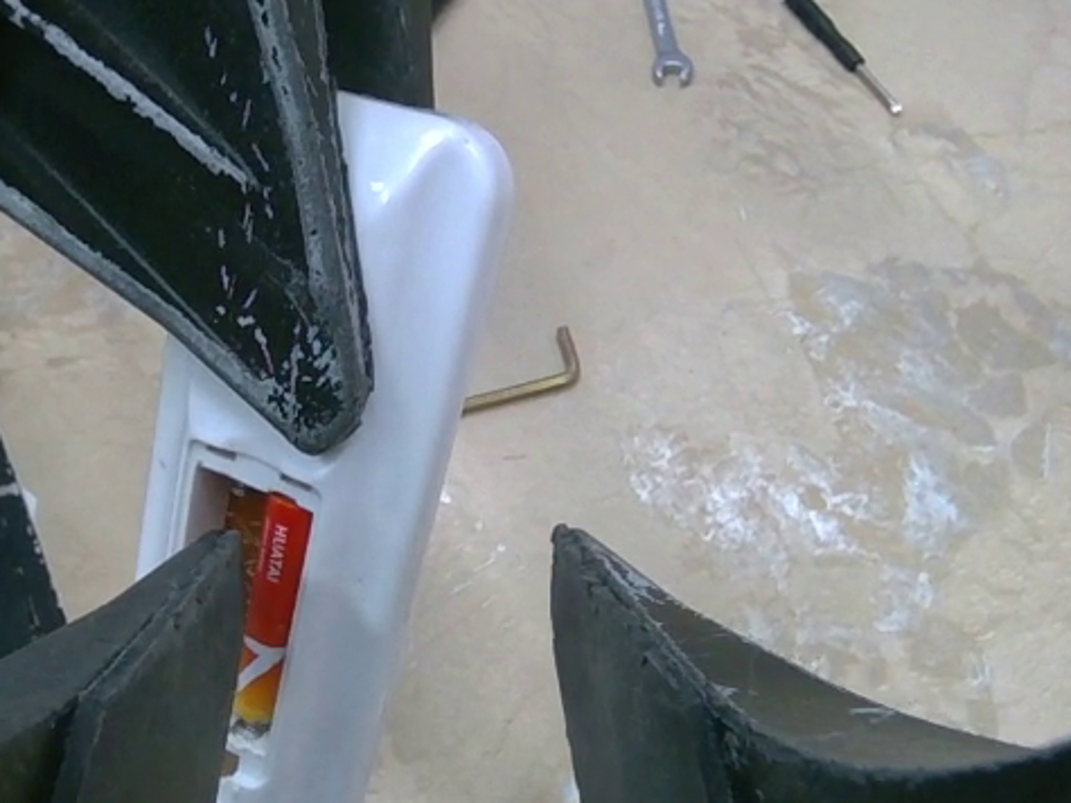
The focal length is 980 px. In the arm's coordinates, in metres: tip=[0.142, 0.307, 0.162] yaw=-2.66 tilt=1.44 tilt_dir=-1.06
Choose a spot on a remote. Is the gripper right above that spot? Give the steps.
Remote: at (406, 371)
Going straight down, the gripper lands at: (393, 554)
Gap right in the image ≈ 0.007 m
Gap up in the image ≈ 0.016 m
Image right, in the arm's axes = (cos(yaw), sin(yaw)) = (cos(-2.66), sin(-2.66)) = (-0.886, -0.463)
Image up, in the arm's axes = (-sin(yaw), cos(yaw)) = (0.463, -0.886)
Move = gap right × image right + gap up × image up = 0.007 × (-0.886, -0.463) + 0.016 × (0.463, -0.886) = (0.001, -0.017) m
New position = tip + move = (0.142, 0.307) + (0.001, -0.017) = (0.143, 0.290) m
Length of the move = √(0.001² + (-0.017)²) = 0.017 m
Lined up (within 0.02 m)? 0.017 < 0.02, so yes
